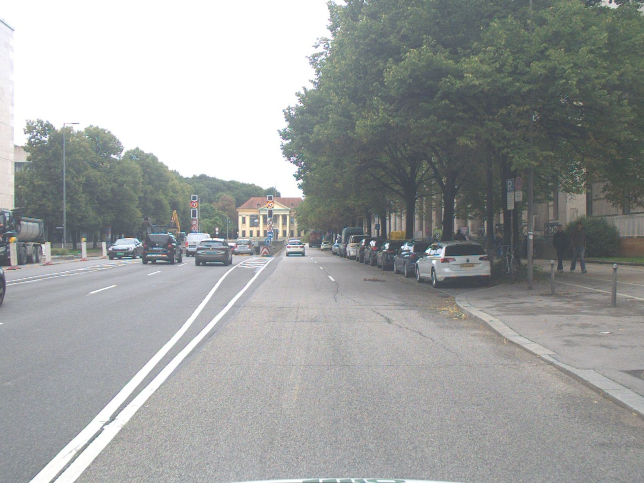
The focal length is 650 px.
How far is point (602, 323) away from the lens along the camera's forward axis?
10.8 metres

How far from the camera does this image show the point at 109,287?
63.2ft

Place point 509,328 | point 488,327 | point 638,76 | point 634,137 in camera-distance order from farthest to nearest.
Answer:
1. point 634,137
2. point 638,76
3. point 488,327
4. point 509,328

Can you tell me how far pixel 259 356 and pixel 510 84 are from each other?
38.0 ft

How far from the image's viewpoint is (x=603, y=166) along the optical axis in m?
19.9

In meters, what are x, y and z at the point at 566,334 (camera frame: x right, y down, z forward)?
(3.78, 1.37, 10.07)

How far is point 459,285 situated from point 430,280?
2.65 m

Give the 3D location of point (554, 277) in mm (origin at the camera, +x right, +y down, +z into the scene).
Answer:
(7529, 1111, 21090)

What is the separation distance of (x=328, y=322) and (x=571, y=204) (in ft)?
95.2

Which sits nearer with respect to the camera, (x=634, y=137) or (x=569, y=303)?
(x=569, y=303)

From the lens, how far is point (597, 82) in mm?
16548

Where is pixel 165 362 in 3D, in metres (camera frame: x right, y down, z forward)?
(-1.89, 1.39, 7.86)

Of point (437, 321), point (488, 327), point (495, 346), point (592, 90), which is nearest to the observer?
point (495, 346)

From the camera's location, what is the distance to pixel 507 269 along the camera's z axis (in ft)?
70.0

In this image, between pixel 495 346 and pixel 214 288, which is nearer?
pixel 495 346

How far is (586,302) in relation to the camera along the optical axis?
1401cm

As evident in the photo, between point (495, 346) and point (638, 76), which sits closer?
point (495, 346)

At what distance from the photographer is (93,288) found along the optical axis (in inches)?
718

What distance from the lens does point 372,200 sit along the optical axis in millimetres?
51788

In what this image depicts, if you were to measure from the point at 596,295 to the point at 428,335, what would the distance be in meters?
6.81

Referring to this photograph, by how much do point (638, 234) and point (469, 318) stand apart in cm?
2941

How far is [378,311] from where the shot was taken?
13762mm

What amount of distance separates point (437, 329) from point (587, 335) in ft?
7.97
